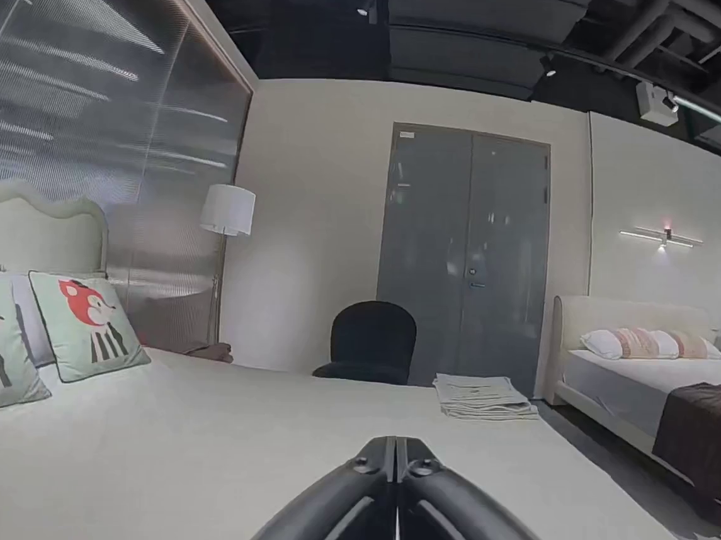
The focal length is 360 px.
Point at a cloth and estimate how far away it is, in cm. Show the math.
Location: (466, 396)
Endpoints: (438, 395), (527, 399)
Apparent size = sqrt((527 - 438)^2 + (399 - 395)^2) = 89 px
Physical size: about 29.0 cm
Depth = focal length * physical size / apparent size = 360 * 29.0 / 89 = 117.3 cm
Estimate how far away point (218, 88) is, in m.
2.297
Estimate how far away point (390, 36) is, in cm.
231.5
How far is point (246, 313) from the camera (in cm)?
277.8
